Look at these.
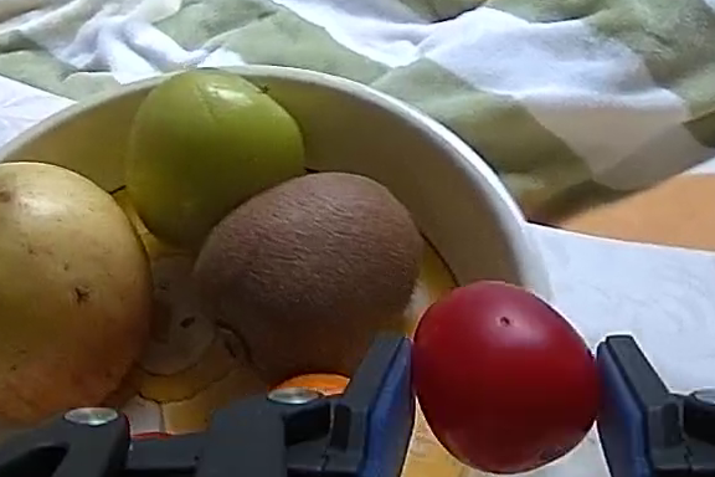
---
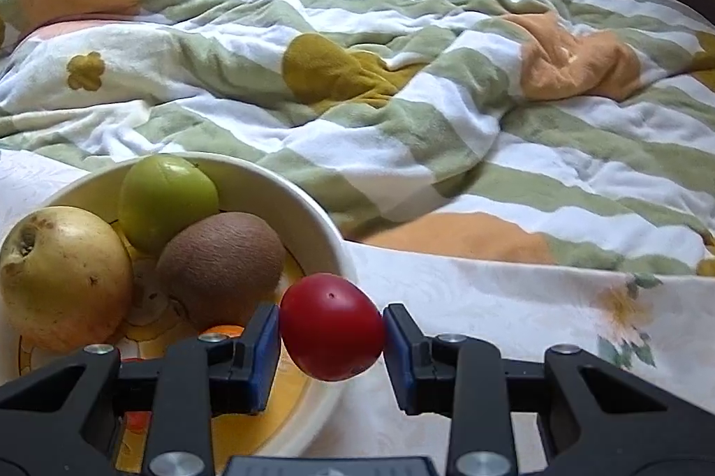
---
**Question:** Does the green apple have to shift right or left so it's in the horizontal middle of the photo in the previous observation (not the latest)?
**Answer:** right

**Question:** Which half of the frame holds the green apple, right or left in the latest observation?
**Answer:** left

